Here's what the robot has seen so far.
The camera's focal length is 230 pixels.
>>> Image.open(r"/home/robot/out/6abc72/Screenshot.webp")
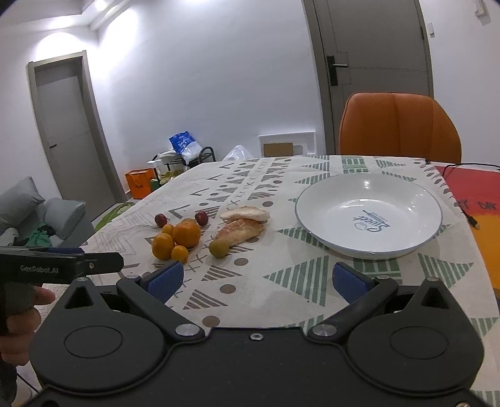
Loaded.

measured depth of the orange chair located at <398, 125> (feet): 2.3
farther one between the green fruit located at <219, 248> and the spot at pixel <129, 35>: spot at pixel <129, 35>
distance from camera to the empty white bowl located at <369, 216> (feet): 1.0
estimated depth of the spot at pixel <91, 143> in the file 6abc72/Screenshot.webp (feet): 7.4
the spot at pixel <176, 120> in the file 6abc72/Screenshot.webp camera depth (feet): 6.8
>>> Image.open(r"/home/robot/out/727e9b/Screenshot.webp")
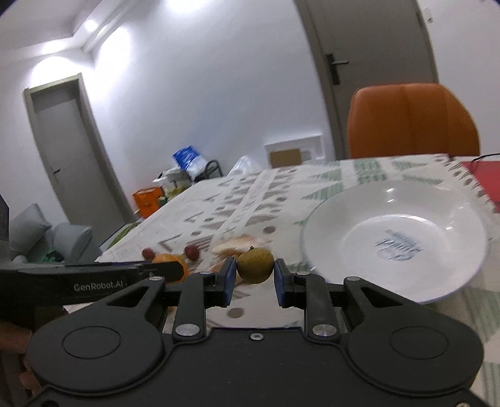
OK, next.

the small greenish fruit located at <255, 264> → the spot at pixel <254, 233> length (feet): 0.7
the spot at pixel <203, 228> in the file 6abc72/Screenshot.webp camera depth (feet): 1.3
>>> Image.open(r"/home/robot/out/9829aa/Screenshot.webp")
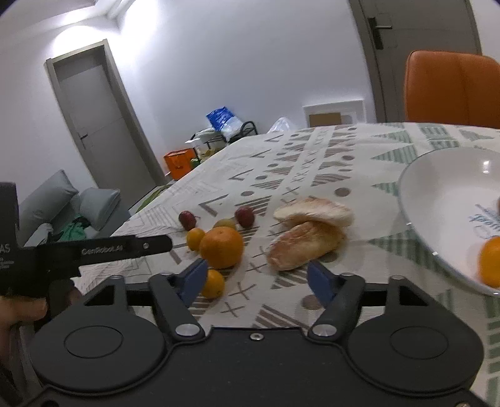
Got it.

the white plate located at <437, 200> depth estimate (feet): 0.6
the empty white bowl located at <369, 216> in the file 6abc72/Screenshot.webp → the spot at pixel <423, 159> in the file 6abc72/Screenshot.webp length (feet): 1.1
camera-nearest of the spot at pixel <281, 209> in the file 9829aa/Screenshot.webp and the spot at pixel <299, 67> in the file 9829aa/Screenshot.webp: spot at pixel <281, 209> in the file 9829aa/Screenshot.webp
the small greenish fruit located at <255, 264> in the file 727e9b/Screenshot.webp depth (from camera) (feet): 0.4
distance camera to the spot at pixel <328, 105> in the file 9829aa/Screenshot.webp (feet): 5.0
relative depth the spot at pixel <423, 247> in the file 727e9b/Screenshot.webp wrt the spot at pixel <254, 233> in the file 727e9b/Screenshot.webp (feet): -0.4
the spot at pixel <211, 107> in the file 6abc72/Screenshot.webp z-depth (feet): 6.2
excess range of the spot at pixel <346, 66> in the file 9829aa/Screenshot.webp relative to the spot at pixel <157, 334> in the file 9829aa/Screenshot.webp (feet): 4.1
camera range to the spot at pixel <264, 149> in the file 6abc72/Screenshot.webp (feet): 6.1
